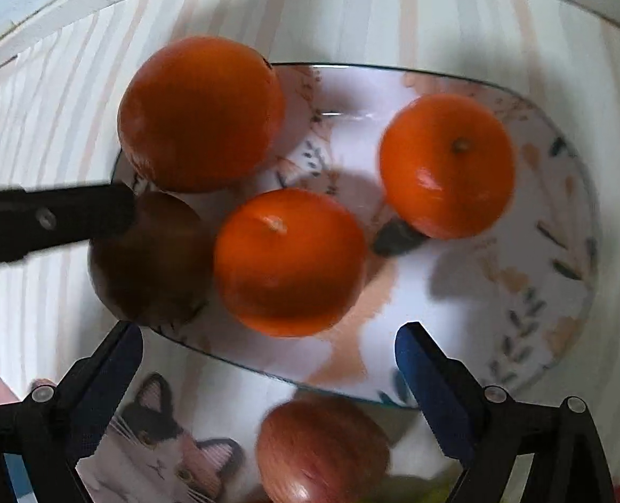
Prompt: Find a red apple. Give the pixel, then the depth in centimeters.
Response: 323,455, 11.4 cm

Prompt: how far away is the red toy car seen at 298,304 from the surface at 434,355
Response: I can't tell, because I don't see any red toy car.

Prompt: If I'm looking through this camera, how far away is the surface at 201,405?
Response: 18.8 cm

Prompt: What's the distance from my viewpoint to the surface at 451,277?
Response: 15.1 cm

Prompt: Locate a brown fruit with one point.
Response: 153,263

